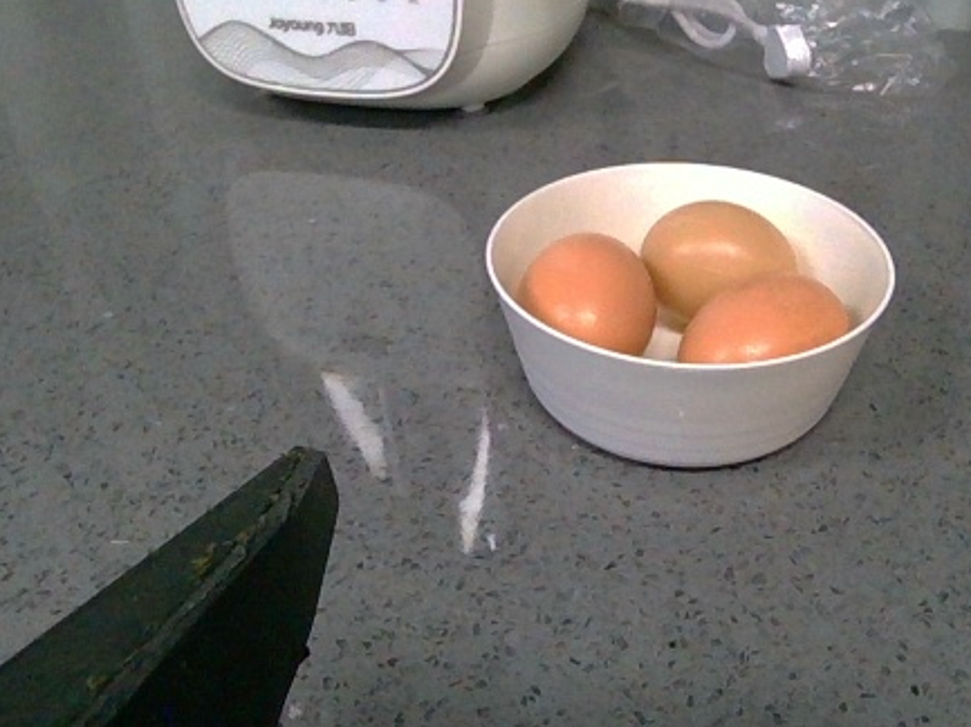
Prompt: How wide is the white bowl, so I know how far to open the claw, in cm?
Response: Maybe 10.6 centimetres.

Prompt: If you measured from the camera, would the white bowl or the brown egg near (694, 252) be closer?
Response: The white bowl, I think.

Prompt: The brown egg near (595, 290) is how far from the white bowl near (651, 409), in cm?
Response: Around 4.5 centimetres.

